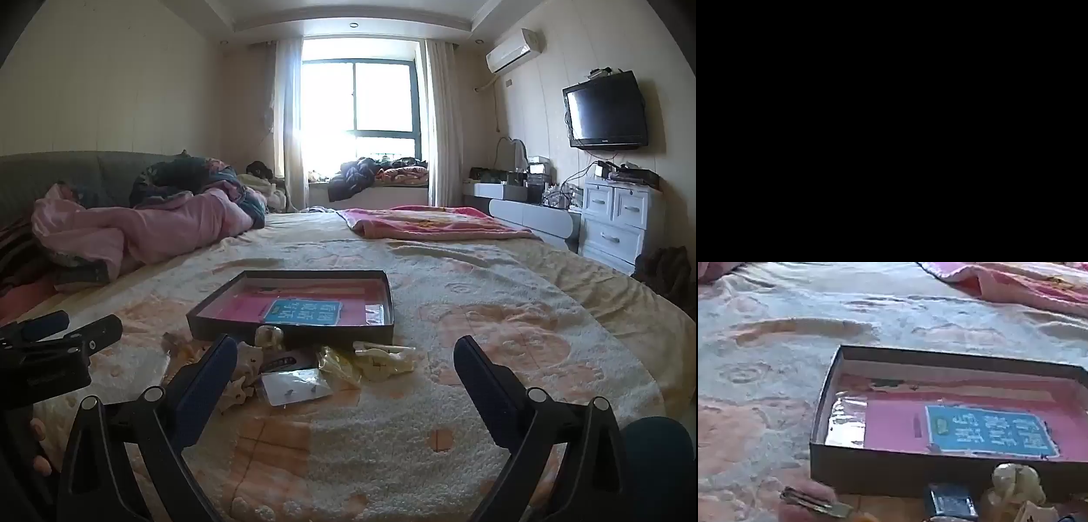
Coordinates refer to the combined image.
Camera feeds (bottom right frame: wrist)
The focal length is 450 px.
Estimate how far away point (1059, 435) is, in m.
0.42
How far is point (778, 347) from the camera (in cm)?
61.3
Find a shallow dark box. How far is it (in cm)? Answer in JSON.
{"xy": [981, 477], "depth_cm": 31.1}
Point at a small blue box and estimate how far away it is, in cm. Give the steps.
Pixel: (950, 500)
Opposite edges: (924, 499), (975, 503)
Size in pixels = √((975 − 924)² + (503 − 499)²) = 51 px
Real size ≈ 3.4 cm
Distance = focal length × real size / size in pixels = 450 × 3.4 / 51 = 30.0 cm
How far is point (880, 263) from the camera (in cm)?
131.9
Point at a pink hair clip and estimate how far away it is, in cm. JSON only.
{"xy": [808, 506], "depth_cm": 26.6}
